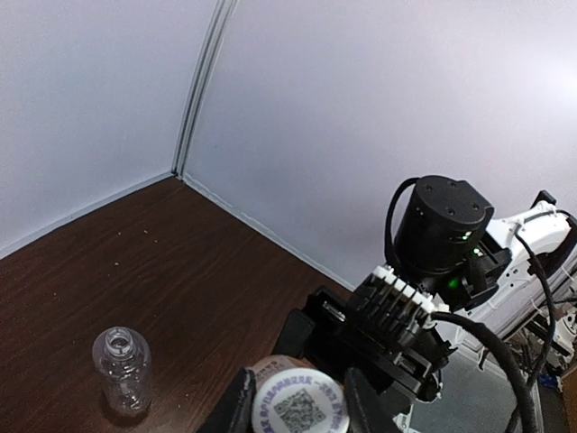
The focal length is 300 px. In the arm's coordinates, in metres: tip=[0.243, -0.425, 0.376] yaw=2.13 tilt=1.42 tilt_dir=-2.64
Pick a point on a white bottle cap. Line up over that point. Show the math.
White bottle cap: pixel (299, 399)
Where the gripper would land: below the picture
Gap right in the picture ≈ -0.004 m
Gap up in the picture ≈ -0.010 m, after correcting for the viewing angle (in raw pixels, the point is above the landing spot)
Picture right, in the arm's axes = (cos(yaw), sin(yaw)) = (cos(2.13), sin(2.13)) = (-0.531, 0.848)
Picture up, in the arm's axes = (-sin(yaw), cos(yaw)) = (-0.848, -0.531)
Move = gap right · picture right + gap up · picture up = -0.004 · (-0.531, 0.848) + (-0.010) · (-0.848, -0.531) = (0.011, 0.002) m
Goal = tip + move = (0.243, -0.425) + (0.011, 0.002) = (0.254, -0.423) m
Length of the move = √(0.011² + 0.002²) = 0.011 m
Lined up to begin with (within 0.02 m)? 0.011 < 0.02, so yes
